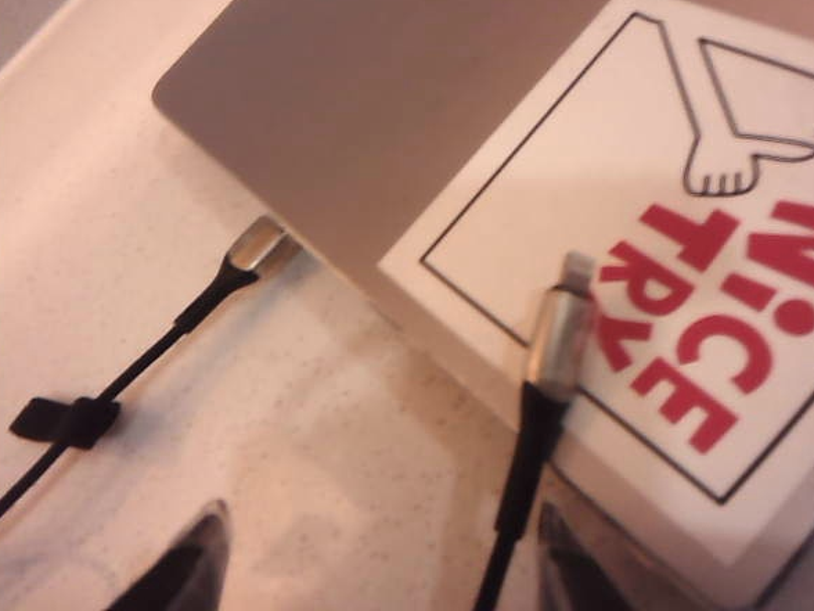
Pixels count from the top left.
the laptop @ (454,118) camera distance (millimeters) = 158
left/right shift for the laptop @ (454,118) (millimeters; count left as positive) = -13
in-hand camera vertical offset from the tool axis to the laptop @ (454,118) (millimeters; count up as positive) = 38
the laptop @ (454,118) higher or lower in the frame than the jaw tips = higher
